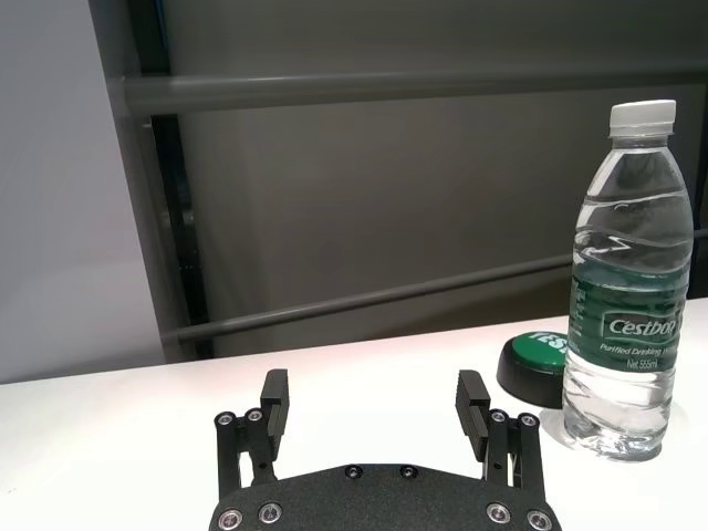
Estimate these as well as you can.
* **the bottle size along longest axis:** 22 centimetres.
